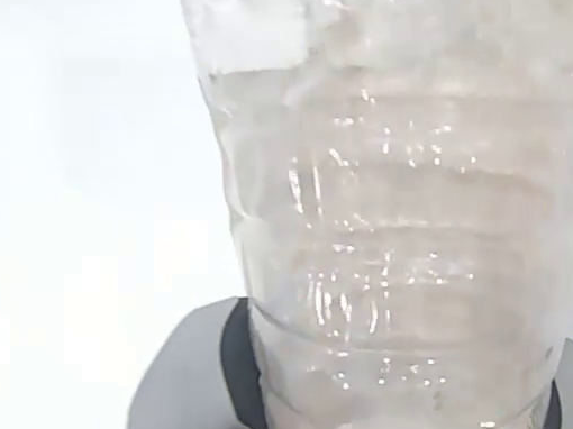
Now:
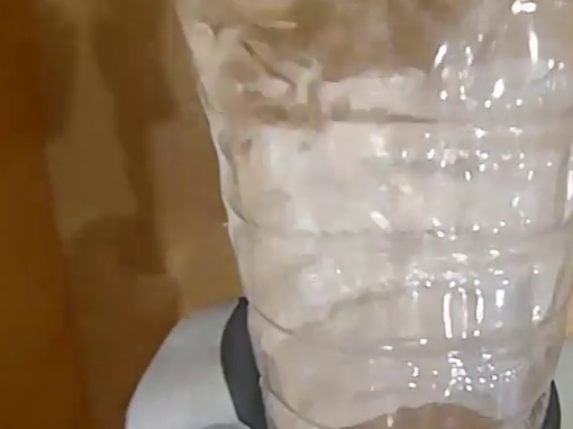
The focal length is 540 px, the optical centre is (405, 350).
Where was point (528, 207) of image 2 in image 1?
moved
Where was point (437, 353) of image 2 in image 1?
moved
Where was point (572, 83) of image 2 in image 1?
moved
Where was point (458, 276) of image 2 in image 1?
moved
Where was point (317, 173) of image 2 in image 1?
moved
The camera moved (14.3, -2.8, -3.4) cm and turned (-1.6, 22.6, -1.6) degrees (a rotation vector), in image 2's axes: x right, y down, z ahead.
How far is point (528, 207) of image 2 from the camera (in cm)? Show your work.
In image 1: it moved, so can't triangulate
Estimated depth ≈ 7.8 cm
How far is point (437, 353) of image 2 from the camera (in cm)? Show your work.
In image 1: it moved, so can't triangulate
Estimated depth ≈ 8.4 cm
